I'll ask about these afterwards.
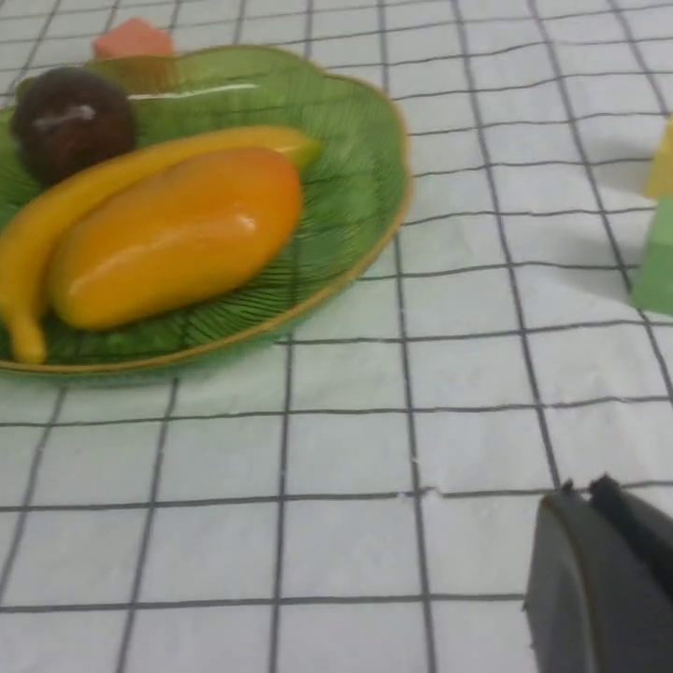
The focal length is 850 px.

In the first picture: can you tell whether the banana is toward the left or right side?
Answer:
left
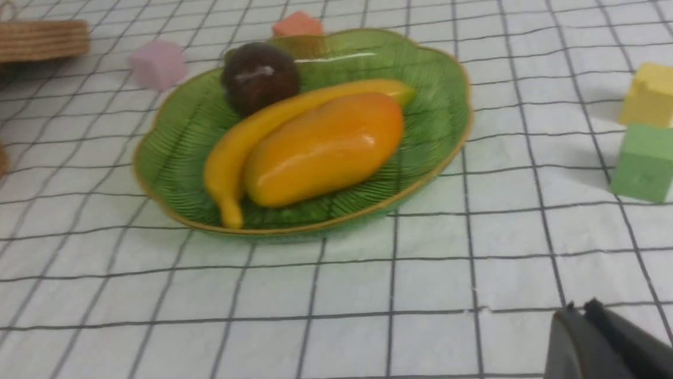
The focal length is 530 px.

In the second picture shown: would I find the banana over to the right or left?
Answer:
left
